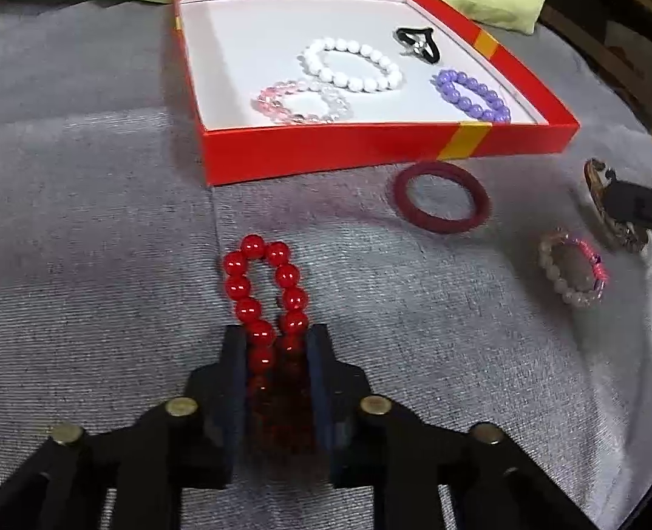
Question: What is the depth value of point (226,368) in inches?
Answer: 4

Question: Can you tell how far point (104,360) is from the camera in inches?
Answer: 4

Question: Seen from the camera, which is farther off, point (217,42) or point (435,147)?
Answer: point (217,42)

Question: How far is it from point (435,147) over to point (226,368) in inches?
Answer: 6

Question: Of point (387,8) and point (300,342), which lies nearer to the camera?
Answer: point (300,342)

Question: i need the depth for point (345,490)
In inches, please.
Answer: 4

